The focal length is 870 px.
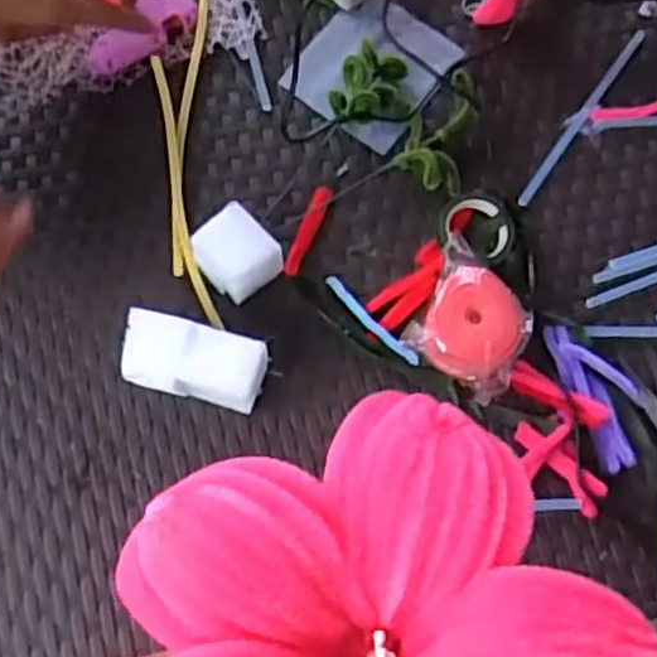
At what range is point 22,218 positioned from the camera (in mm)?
598

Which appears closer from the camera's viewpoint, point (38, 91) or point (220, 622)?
point (220, 622)

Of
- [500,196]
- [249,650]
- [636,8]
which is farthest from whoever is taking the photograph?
[636,8]

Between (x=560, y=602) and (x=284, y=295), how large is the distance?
0.520m

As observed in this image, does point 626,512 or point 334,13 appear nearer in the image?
point 626,512

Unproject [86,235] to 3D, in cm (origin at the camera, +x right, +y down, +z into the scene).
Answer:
(-19.1, -7.3, 68.3)

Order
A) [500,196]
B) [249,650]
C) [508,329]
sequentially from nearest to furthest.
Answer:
1. [249,650]
2. [508,329]
3. [500,196]

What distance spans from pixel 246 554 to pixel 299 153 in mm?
575

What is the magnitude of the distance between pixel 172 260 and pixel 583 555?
375mm

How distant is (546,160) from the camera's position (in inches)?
28.07

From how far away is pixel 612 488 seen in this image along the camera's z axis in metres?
0.641

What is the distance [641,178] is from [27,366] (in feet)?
1.664

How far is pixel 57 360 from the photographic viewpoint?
0.653 meters

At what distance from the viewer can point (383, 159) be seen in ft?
2.330

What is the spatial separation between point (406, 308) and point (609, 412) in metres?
0.165

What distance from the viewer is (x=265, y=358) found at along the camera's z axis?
0.617m

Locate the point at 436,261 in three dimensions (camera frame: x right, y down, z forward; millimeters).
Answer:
(82, -50, 671)

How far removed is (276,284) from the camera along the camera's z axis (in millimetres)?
671

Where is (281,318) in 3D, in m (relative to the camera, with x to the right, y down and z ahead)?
(-0.036, -0.007, 0.666)

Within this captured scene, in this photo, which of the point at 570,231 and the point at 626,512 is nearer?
the point at 626,512

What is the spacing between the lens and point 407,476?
0.172m

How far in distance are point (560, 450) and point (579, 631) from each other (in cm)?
49.0

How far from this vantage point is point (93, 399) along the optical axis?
64.6 centimetres
